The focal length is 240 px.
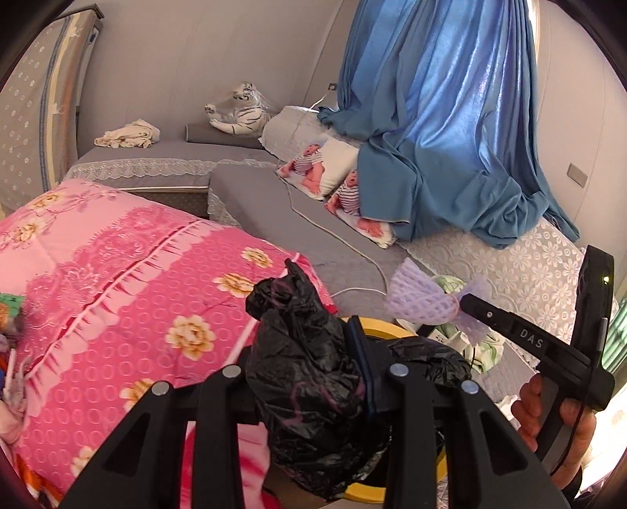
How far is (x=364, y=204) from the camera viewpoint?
3.144 ft

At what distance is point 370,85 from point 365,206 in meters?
1.08

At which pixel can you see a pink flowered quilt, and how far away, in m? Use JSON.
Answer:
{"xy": [116, 293], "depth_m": 0.210}

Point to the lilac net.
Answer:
(423, 299)

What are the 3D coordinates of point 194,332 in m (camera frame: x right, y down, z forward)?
(-0.115, 0.063, 0.205)

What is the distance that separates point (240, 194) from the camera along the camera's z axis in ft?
3.07

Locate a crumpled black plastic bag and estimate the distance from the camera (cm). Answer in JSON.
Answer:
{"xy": [309, 372], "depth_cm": 7.5}

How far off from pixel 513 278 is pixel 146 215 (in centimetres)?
110.1

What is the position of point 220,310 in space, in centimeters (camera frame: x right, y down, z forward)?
(-9.9, 4.6, 23.7)

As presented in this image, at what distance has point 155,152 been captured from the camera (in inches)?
45.54

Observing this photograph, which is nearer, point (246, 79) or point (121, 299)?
point (121, 299)

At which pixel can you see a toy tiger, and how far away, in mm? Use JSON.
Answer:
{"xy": [238, 112], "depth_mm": 1710}

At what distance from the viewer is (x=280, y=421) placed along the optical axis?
0.211ft

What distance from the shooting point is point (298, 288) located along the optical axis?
0.349 ft

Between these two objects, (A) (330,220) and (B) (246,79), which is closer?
(A) (330,220)

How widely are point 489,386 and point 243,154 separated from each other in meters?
1.87

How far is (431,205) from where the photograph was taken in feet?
2.69

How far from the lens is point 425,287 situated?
212 millimetres

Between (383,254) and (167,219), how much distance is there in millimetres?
734

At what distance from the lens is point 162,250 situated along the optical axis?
293 mm

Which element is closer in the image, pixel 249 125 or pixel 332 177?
pixel 332 177
